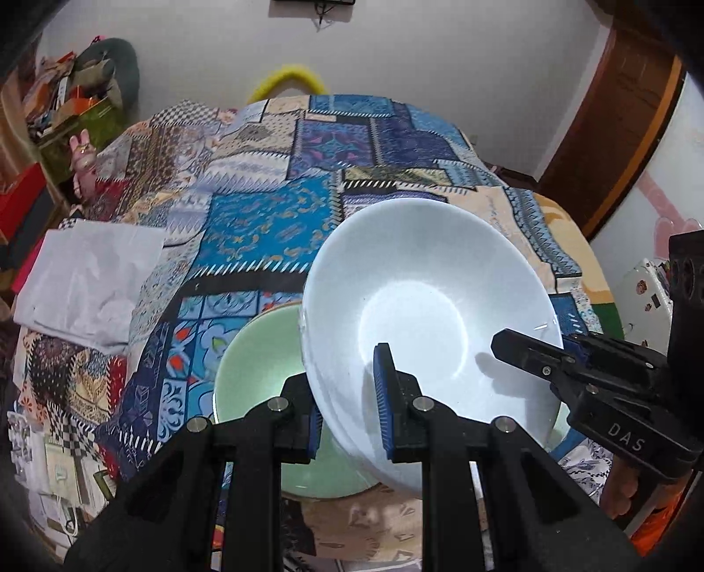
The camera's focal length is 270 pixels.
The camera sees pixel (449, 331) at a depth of 147 millimetres.
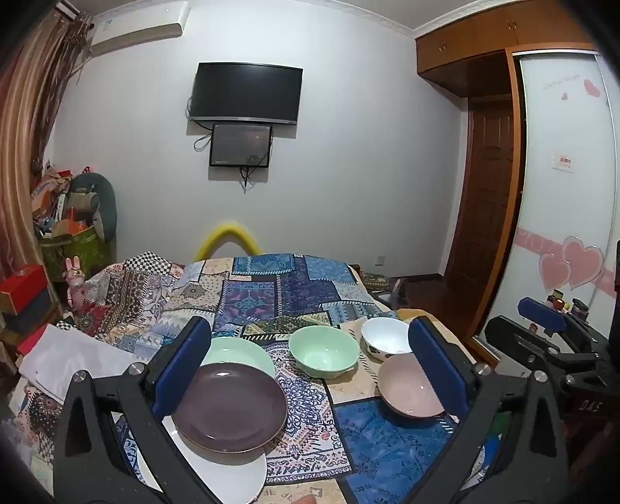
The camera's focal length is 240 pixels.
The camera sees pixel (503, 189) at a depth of 1455 millimetres.
